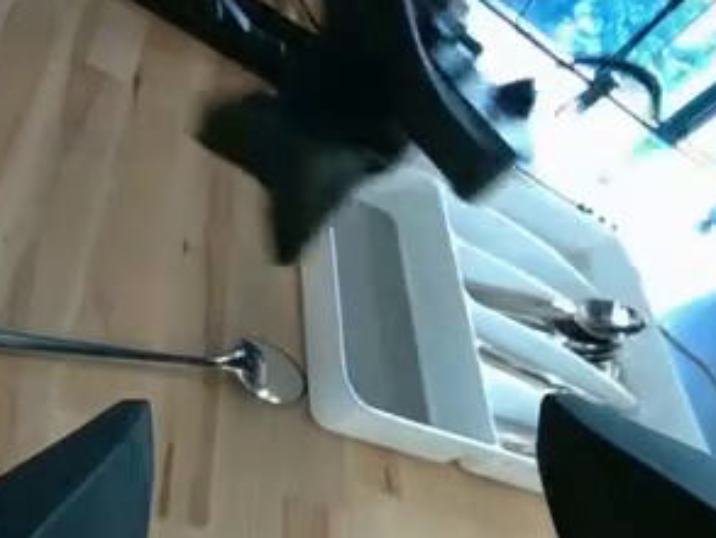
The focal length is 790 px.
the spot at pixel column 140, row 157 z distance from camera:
50.0 cm
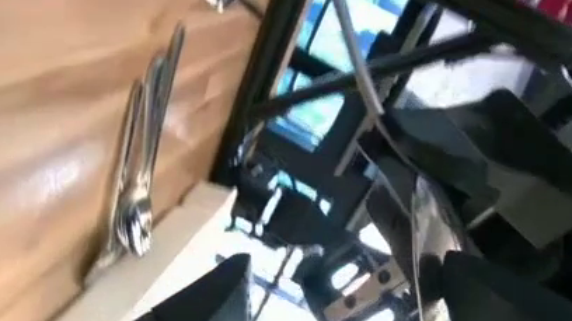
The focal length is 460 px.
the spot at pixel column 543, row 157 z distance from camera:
15.5 cm
